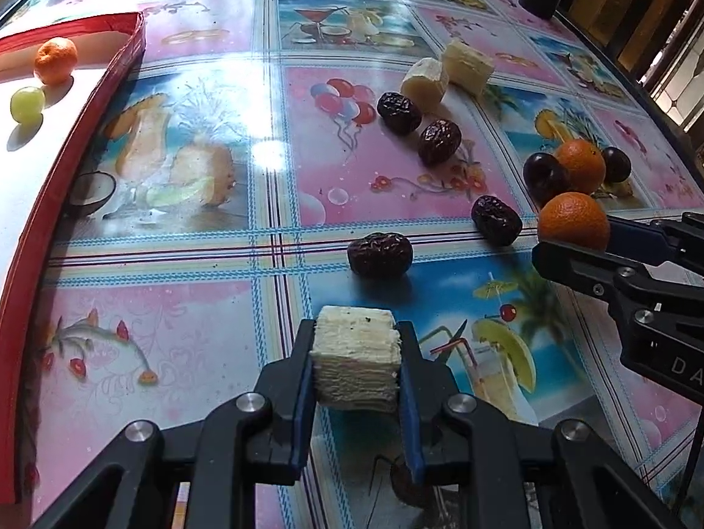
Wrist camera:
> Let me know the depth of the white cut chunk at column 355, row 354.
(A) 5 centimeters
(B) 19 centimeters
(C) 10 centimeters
C
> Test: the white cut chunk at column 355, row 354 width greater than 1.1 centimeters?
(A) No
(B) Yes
B
